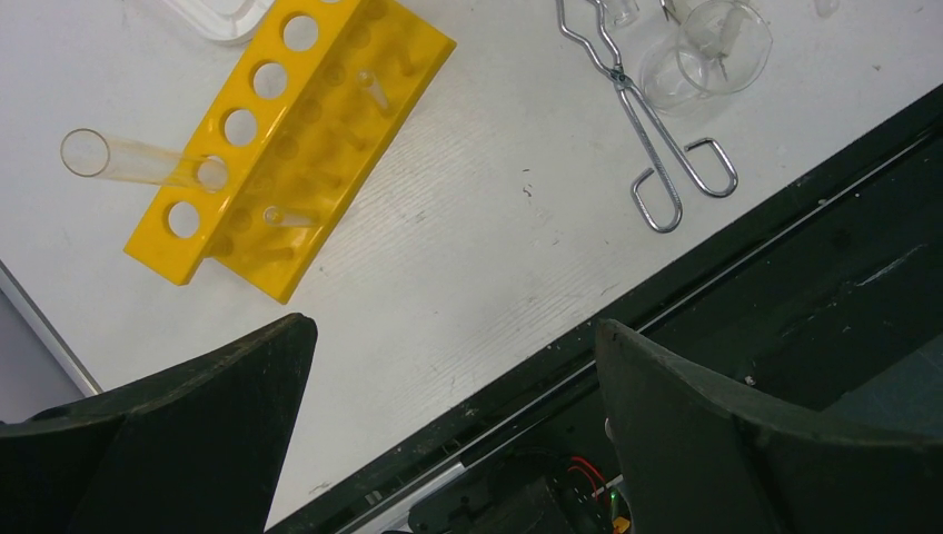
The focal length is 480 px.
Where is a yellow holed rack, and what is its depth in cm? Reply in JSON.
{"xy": [361, 75], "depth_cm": 27.5}
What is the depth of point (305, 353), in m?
0.14
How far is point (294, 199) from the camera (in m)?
0.35
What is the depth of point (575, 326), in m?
0.38
